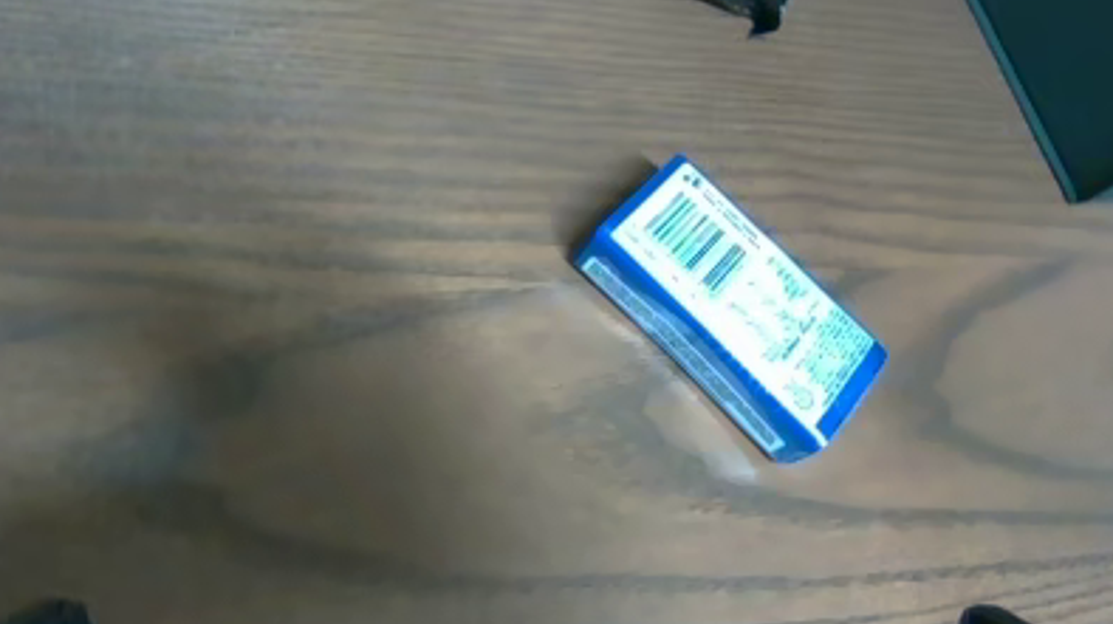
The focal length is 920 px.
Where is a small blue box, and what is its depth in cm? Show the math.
Position in the image: (679, 258)
Endpoints: (626, 204), (846, 420)
Span in the image = √((846 − 626)² + (420 − 204)²) = 308 px
Real span ≈ 7.5 cm
Distance = focal length × real span ÷ span in the image = 920 × 7.5 ÷ 308 = 22.4 cm
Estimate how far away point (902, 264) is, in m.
0.280
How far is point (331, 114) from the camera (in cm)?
23.6
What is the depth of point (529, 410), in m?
0.223
